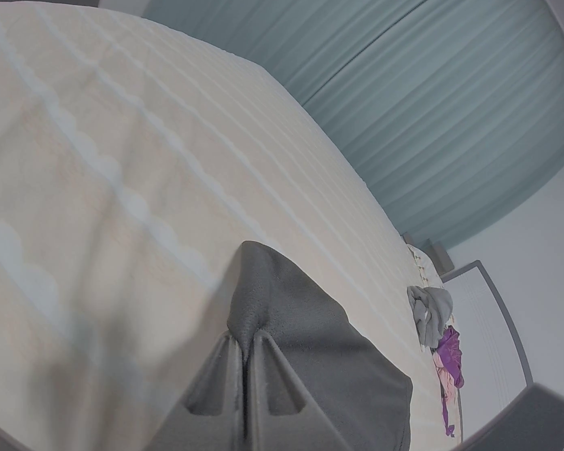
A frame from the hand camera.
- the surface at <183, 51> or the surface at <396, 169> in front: The surface at <183, 51>.
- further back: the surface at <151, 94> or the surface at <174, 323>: The surface at <151, 94>.
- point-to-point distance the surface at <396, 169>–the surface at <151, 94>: 163.7 cm.
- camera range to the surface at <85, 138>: 9.9 cm.
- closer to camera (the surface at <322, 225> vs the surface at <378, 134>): The surface at <322, 225>.
